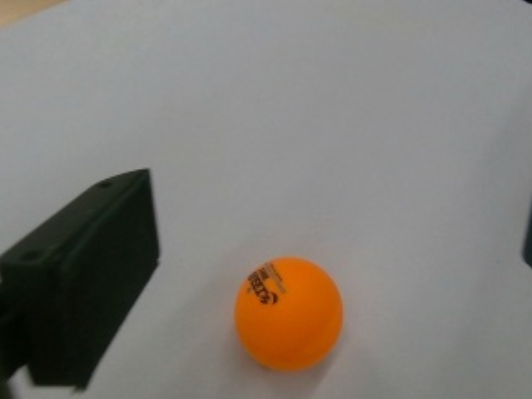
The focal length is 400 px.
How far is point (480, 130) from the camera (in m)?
0.250
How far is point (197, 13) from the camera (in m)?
0.276
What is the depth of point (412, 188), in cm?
21.6
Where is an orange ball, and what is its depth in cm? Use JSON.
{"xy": [288, 299], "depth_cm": 13.1}
